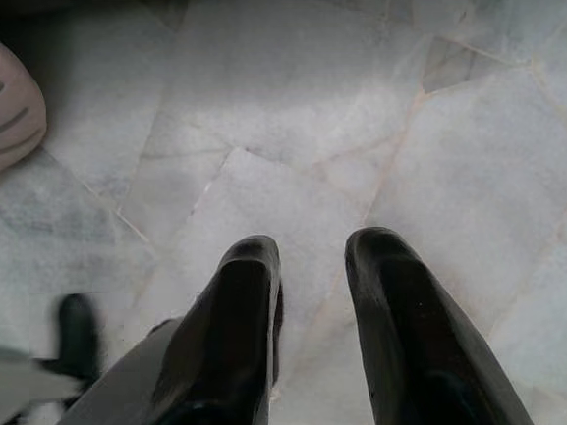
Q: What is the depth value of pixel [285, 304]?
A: 25 in.
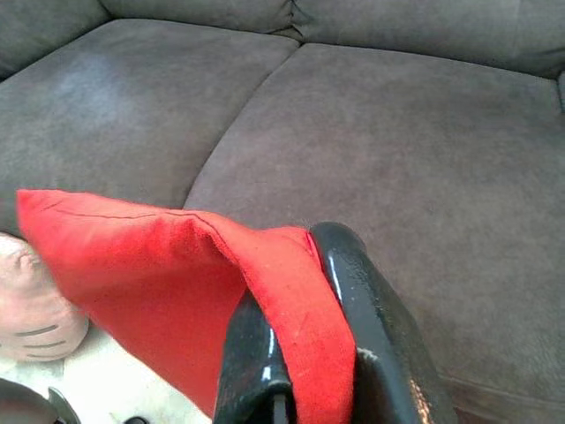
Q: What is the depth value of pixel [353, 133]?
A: 19 in.
